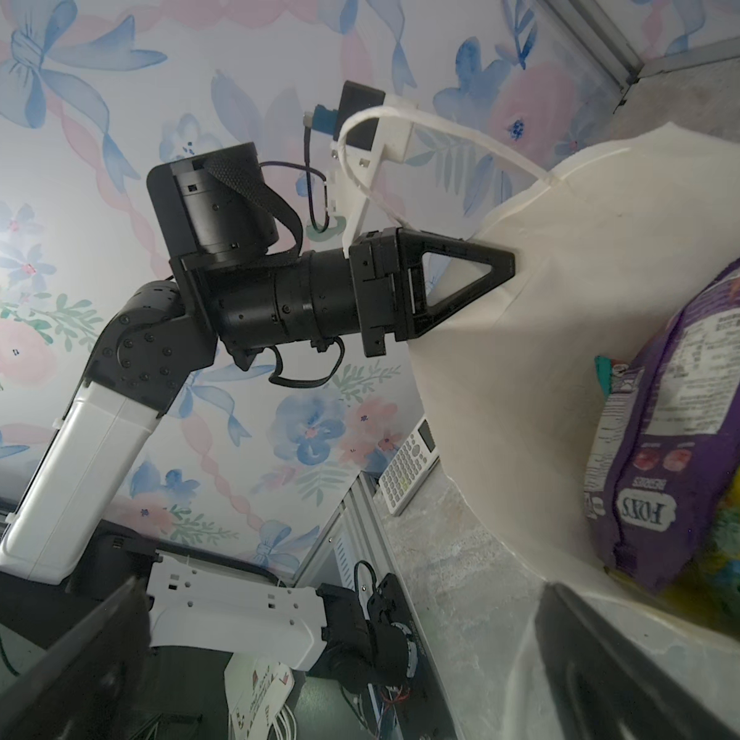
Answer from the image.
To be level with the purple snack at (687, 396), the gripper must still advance 0.12 m.
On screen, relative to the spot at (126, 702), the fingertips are higher.
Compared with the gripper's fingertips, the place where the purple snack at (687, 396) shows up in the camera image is higher.
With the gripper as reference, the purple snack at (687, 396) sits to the right.
